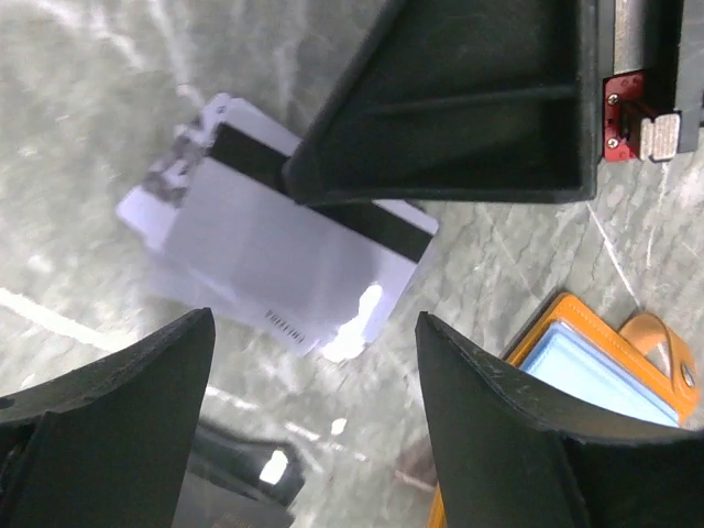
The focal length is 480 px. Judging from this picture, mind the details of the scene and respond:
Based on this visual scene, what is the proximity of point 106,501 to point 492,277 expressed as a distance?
161 mm

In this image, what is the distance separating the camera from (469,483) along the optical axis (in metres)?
0.093

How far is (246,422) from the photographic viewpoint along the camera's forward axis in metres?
0.188

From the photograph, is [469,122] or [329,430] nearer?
[469,122]

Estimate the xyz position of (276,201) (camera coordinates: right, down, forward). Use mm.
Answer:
(-27, -22, 166)

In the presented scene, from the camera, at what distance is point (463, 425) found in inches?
3.84

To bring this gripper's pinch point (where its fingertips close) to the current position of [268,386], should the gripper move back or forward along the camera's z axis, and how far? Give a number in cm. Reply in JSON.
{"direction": "forward", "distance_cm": 3.8}

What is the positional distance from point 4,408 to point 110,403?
1.5 centimetres

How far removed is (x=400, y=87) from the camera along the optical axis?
116 millimetres

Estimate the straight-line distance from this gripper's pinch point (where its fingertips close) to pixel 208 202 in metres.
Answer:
0.056

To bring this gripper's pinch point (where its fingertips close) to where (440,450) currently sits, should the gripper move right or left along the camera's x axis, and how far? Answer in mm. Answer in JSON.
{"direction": "right", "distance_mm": 34}

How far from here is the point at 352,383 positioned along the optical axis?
7.69 inches

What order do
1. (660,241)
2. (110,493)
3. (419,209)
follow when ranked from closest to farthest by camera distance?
1. (110,493)
2. (419,209)
3. (660,241)

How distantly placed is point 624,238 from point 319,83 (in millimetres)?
148

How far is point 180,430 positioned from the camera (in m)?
0.117

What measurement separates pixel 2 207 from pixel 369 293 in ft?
0.421

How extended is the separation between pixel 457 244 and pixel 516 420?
0.126 meters

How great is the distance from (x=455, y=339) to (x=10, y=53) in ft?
0.508

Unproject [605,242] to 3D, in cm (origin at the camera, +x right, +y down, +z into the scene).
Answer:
(11.0, -0.9, 20.9)

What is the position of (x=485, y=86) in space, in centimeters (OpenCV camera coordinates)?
(3.1, -4.1, 11.0)

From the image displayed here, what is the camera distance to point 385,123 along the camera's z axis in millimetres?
122

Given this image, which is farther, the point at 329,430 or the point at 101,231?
the point at 329,430

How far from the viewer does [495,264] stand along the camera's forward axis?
19.9 cm

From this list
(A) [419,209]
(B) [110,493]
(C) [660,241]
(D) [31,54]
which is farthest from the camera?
(C) [660,241]

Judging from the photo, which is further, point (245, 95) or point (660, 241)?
point (660, 241)

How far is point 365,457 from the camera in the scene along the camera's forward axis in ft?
0.676

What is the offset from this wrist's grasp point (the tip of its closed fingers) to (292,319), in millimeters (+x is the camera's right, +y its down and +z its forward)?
(-11, 3, 30)
